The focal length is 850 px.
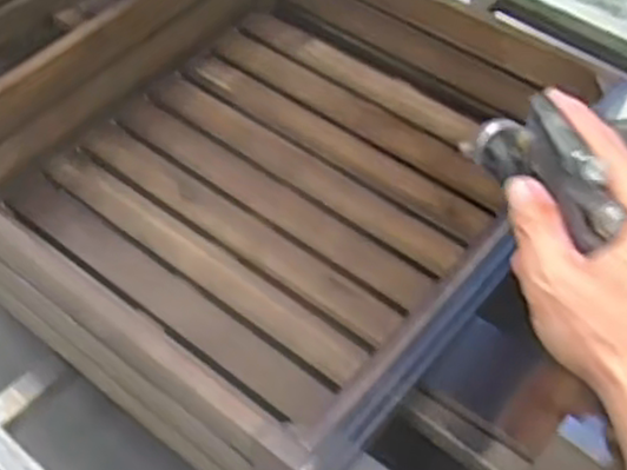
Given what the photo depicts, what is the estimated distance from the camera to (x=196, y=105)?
105.9cm

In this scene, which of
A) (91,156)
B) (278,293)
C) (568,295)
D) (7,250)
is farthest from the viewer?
(91,156)

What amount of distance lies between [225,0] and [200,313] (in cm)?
42.8

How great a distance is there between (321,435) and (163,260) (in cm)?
34.3

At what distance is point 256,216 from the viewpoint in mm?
946

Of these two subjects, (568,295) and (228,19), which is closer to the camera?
(568,295)

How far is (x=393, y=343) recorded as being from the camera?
0.70 meters

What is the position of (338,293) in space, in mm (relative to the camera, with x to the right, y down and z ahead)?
(25, 61, 875)

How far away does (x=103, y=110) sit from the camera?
996 millimetres

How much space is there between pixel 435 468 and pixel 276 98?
0.50m

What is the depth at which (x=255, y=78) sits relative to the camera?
1.09m

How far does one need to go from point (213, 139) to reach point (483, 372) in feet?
1.41

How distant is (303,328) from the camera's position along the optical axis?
33.50 inches

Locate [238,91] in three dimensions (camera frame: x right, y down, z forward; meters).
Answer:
(-0.096, -0.182, 1.079)

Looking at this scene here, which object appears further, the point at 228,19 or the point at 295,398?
the point at 228,19

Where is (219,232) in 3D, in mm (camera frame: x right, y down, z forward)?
(-104, -2, 928)

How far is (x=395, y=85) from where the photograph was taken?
107.4 cm

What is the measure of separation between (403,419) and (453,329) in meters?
0.11

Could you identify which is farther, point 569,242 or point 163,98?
point 163,98

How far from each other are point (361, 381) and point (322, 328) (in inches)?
7.22

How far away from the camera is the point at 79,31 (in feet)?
3.04

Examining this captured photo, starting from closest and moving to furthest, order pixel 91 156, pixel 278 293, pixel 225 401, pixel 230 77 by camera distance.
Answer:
1. pixel 225 401
2. pixel 278 293
3. pixel 91 156
4. pixel 230 77

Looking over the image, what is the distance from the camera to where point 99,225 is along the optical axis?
935mm
